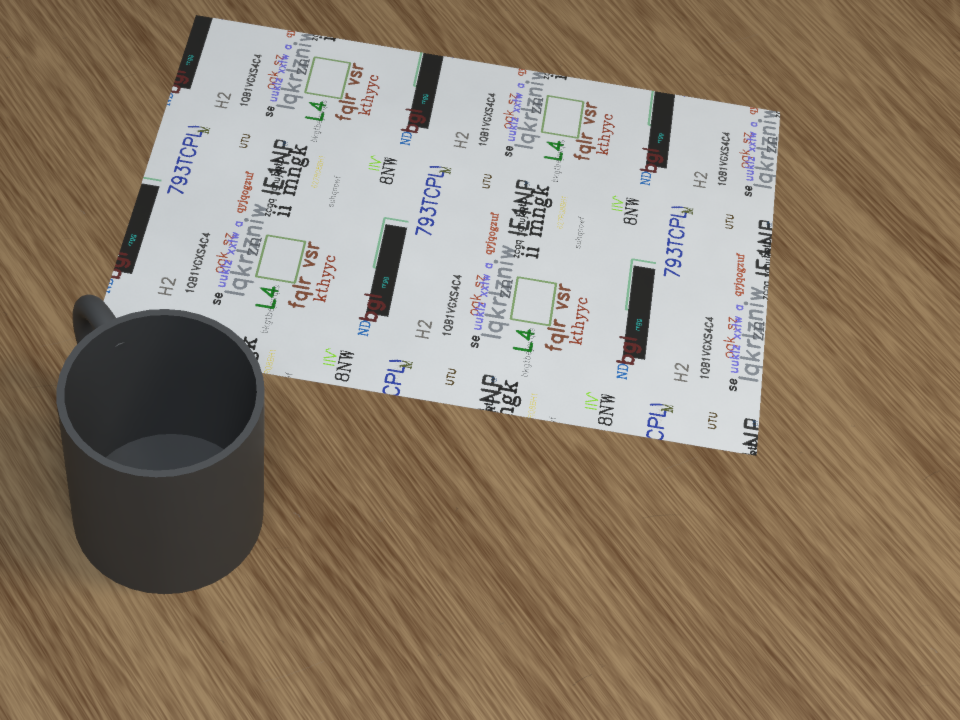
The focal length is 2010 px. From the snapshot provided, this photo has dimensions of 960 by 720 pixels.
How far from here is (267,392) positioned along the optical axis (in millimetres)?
879

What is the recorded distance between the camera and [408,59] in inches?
39.62

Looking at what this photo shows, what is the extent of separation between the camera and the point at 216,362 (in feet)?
2.649

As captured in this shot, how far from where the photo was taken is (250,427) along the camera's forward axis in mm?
763

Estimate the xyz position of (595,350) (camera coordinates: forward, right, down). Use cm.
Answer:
(90.9, 5.2, -0.4)

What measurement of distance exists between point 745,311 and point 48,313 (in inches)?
12.45

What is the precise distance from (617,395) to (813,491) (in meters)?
0.096

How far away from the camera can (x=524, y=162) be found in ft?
3.191

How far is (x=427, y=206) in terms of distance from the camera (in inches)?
37.42

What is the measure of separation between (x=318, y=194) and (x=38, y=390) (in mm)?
167

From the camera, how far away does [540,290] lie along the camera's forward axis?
92.7 cm

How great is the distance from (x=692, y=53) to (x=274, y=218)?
0.241m

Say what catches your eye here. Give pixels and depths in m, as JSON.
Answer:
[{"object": "mug", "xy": [162, 420], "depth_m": 0.848}]

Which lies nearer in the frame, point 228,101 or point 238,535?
point 238,535

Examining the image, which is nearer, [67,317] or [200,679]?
[200,679]

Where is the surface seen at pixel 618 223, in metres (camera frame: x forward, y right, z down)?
(0.955, 0.066, -0.065)

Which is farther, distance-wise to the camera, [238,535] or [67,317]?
[67,317]

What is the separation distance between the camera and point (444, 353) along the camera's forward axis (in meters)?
0.900
